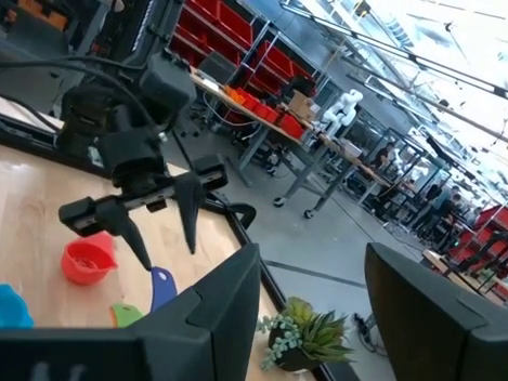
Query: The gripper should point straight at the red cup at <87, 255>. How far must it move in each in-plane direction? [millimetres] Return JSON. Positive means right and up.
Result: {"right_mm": -257, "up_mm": -173}
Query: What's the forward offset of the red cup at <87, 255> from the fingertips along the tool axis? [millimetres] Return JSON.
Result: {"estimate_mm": 296}
